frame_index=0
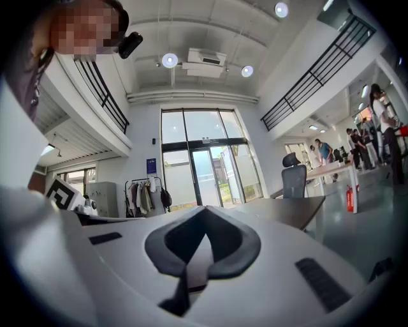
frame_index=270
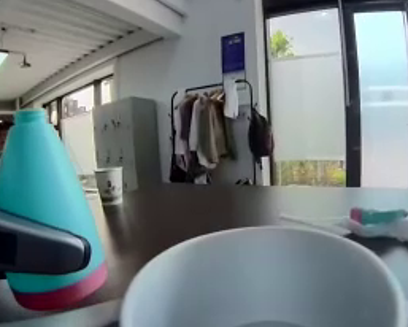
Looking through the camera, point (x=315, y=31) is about 2.35 m away.
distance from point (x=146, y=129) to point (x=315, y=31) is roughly 2.42 m
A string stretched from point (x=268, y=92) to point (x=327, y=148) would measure 0.96 m.
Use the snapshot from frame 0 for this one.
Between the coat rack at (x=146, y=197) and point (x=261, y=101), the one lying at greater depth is point (x=261, y=101).
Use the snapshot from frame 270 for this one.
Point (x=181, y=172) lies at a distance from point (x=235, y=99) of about 1.04 m.
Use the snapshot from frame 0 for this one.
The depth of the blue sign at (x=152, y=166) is 2.65 m.
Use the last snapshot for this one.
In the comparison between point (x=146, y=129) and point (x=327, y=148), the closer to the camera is point (x=327, y=148).
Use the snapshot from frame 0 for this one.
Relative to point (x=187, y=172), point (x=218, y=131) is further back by 0.70 m.
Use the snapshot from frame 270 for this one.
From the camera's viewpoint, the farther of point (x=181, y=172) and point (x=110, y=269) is point (x=181, y=172).
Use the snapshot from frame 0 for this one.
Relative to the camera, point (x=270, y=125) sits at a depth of 3.78 m.
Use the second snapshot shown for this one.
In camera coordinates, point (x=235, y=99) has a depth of 2.43 m.
